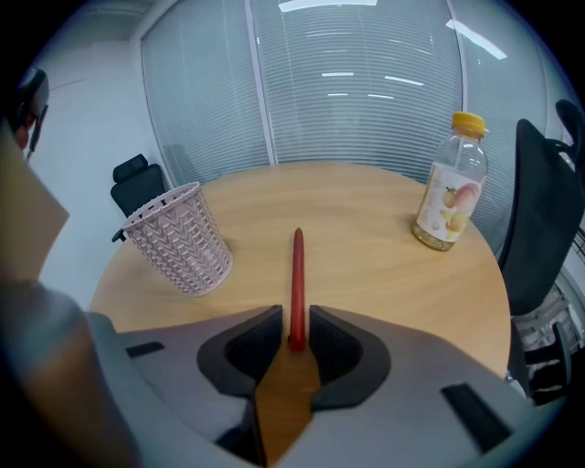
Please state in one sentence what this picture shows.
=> The picture shows a gripper positioned around a slender red object on a wooden table, with a woven basket and a clear bottle nearby.
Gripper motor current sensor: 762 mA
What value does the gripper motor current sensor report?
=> The gripper motor current sensor reports 762 mA.
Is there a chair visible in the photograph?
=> Yes, there is.
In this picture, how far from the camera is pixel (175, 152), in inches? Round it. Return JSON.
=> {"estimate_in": 33}
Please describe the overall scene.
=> The scene is an indoor room, apparently an office, with a light wooden table viewed through a wide-angle lens. A pale woven basket stands on the left of the table, a bottle with a fruit label stands on the right, and a slender red object lies between the gripper's dark fingers. Black chairs and glass panels with horizontal blinds are visible in the background.
